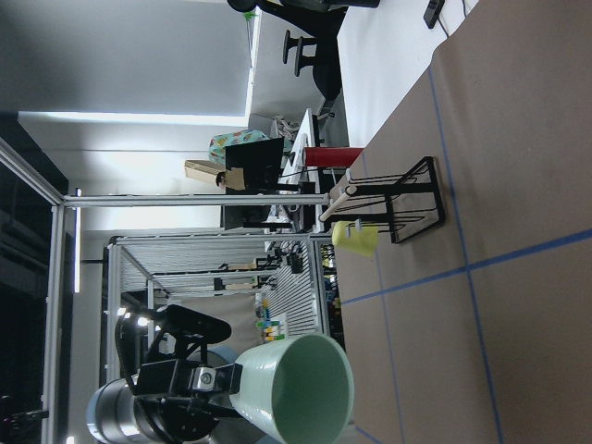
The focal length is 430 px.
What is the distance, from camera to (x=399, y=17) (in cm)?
118.3

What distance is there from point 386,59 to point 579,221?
3.026 ft

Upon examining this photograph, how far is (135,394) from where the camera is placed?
13.33 inches

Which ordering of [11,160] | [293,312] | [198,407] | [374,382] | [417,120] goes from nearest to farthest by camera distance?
[198,407]
[417,120]
[11,160]
[374,382]
[293,312]

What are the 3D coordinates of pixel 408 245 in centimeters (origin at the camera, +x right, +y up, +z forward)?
(24.9, -5.6, 94.7)

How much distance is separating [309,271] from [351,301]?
781 mm

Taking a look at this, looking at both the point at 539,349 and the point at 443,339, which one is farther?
the point at 443,339

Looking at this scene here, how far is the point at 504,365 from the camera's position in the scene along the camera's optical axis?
25.29 inches

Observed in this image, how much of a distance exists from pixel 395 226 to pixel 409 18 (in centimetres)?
56.5

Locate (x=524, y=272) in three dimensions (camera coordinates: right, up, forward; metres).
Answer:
(0.317, -0.072, 0.593)

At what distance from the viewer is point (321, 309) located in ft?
6.76

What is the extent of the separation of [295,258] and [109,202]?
3.667ft

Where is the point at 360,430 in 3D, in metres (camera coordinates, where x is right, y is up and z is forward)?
(0.200, -0.656, 1.330)

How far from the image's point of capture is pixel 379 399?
3.797 feet

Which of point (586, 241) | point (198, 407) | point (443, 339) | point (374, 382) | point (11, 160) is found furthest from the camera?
point (374, 382)

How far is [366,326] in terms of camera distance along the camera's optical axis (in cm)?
123.3

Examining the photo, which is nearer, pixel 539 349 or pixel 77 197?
pixel 539 349

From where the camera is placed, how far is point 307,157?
1399 mm

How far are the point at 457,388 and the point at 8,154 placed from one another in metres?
1.09

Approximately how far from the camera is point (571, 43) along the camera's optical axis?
1.646ft

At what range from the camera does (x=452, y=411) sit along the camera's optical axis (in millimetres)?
793

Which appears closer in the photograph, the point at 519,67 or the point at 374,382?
the point at 519,67

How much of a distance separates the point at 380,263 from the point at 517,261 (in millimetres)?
519
